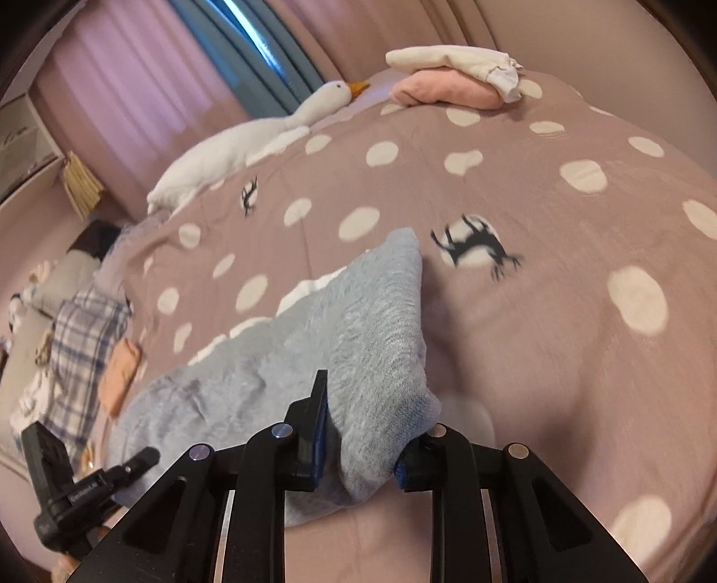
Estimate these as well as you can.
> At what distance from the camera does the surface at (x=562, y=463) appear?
approximately 11.6 cm
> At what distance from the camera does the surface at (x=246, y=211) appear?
approximately 58.6 cm
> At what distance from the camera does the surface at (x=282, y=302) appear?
approximately 35.6 cm
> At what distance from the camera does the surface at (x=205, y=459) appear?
approximately 6.2 cm
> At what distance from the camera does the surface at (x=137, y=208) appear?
approximately 123.1 cm
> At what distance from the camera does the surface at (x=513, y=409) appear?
approximately 15.6 cm
